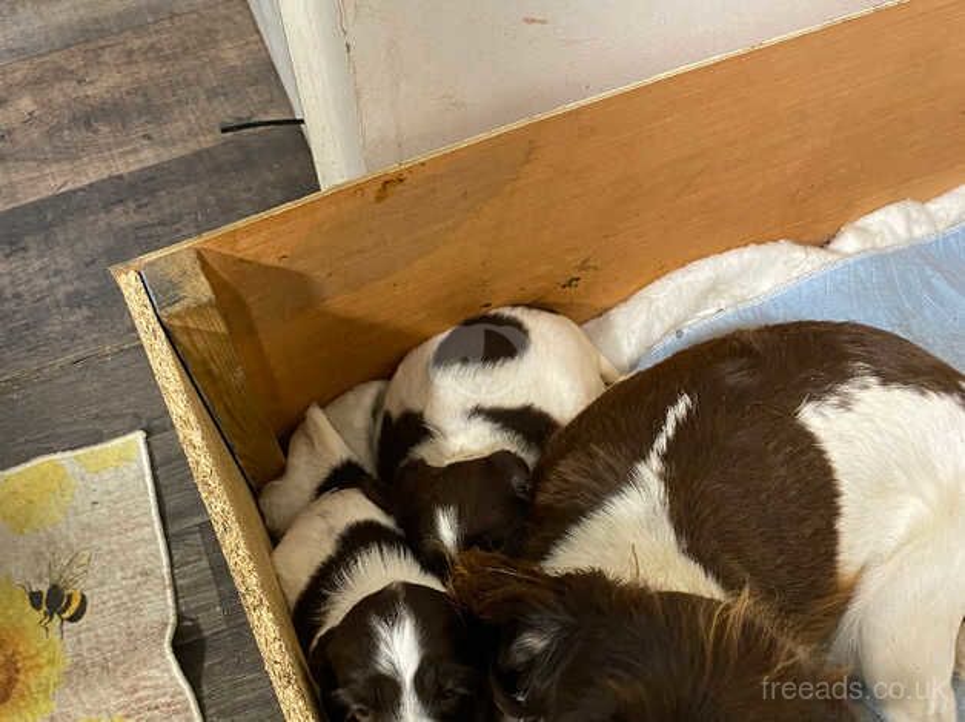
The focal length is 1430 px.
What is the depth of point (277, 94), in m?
1.446
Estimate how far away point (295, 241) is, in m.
0.994
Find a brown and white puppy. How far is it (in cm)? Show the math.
Location: (480, 424)
Edges: (406, 532), (553, 314)
Size in the image = √((553 − 406)² + (532 − 314)²) = 263 px
Physical size ≈ 20.0 cm
Depth = focal length × physical size / size in the image = 1430 × 20.0 / 263 = 108.7 cm
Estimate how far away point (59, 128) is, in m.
1.414
